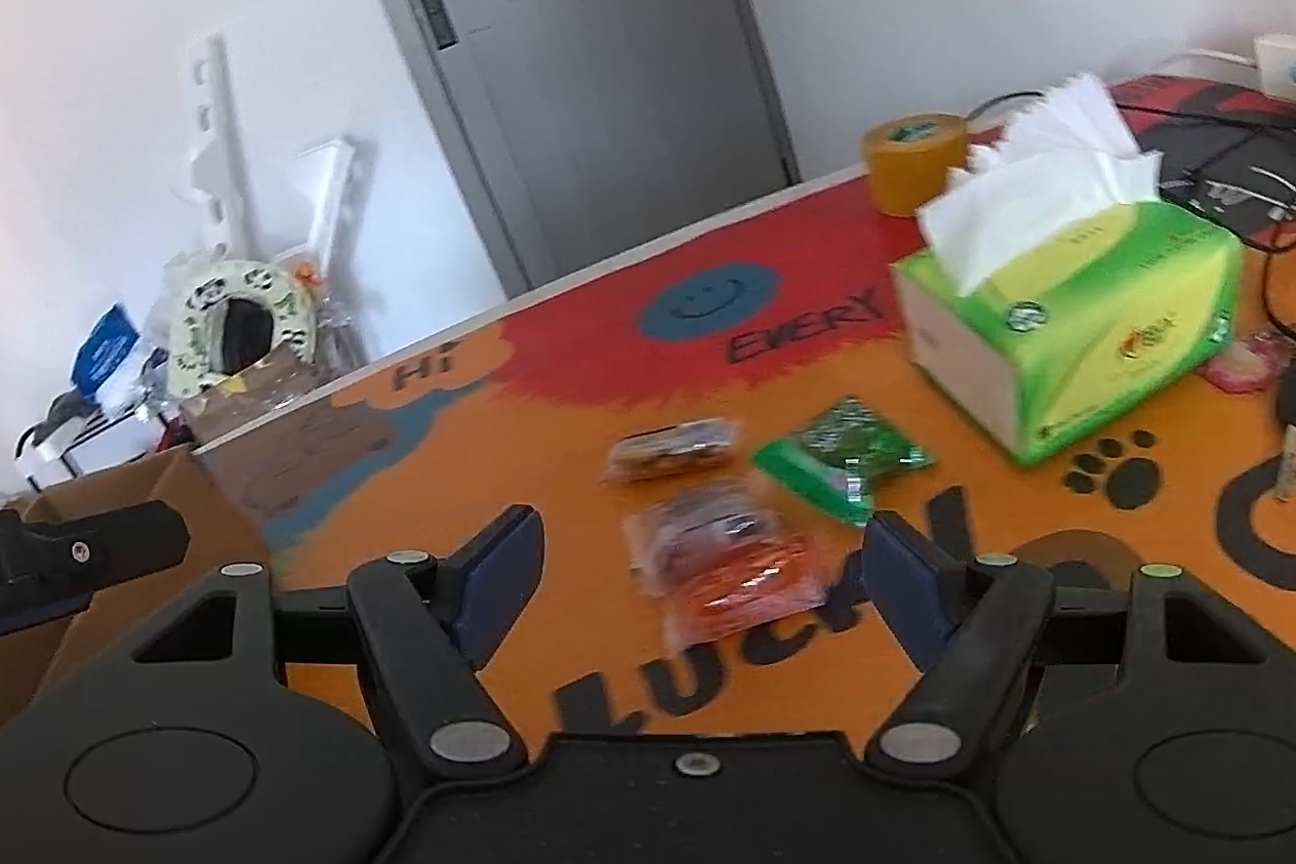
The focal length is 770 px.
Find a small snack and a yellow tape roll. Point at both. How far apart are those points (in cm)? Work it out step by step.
Small snack: pixel (849, 447), depth ≈ 28.7 cm
Yellow tape roll: pixel (912, 155), depth ≈ 48.9 cm
Difference across the image ≈ 18.5 cm
Depth difference = 48.9 - 28.7 = 20.2 cm
Straight-line distance = √(difference across the image² + depth difference²) = √(18.5² + 20.2²) = 27.4 cm
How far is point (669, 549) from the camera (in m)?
0.280
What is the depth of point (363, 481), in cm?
43.6
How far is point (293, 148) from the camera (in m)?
1.696
